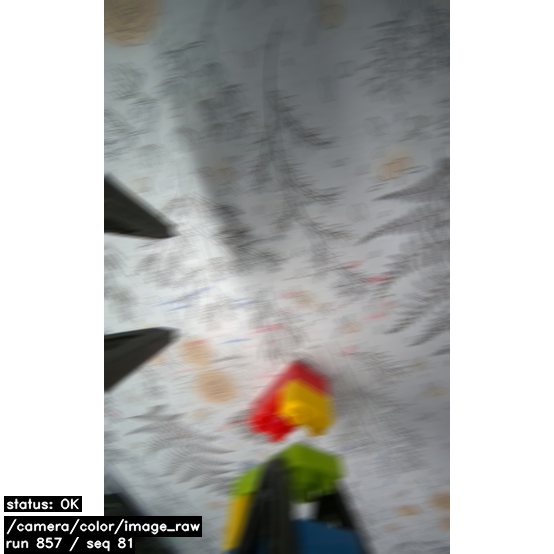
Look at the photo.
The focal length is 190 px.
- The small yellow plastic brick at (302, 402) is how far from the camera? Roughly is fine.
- 0.13 metres
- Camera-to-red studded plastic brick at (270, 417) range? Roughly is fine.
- 0.15 metres
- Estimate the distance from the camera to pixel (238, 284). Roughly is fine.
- 0.15 metres
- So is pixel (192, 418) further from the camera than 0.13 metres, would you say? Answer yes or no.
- yes
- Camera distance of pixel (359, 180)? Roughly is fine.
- 0.12 metres
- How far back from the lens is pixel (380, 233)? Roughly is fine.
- 0.13 metres
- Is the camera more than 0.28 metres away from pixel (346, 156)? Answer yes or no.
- no
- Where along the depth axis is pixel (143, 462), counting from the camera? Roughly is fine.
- 0.23 metres
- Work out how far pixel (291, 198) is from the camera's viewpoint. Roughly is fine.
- 0.12 metres
